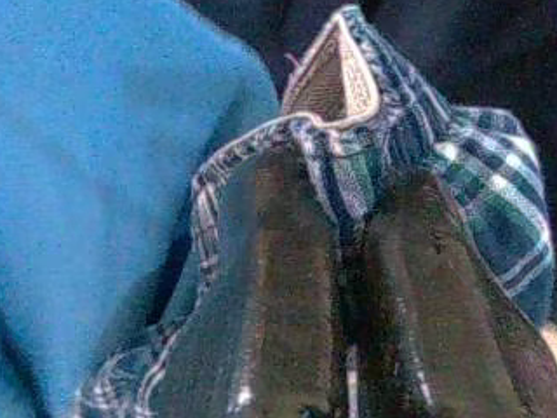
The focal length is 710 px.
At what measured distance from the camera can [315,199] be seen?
0.080 metres

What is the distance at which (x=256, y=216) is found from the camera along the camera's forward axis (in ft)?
0.245

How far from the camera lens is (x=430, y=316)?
64mm

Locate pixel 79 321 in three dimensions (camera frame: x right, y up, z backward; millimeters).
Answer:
(-42, -23, -151)

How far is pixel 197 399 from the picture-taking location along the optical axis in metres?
0.061

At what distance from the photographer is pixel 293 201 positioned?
77 millimetres

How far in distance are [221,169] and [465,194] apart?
38 mm

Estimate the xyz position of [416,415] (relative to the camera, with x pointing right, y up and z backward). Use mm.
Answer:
(11, -17, -60)

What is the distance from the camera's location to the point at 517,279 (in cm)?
11.2

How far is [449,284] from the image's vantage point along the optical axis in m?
0.067

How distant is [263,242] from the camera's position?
0.071 m

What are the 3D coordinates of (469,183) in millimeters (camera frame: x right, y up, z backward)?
(29, 4, -108)

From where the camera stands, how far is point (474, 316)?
6.4 cm
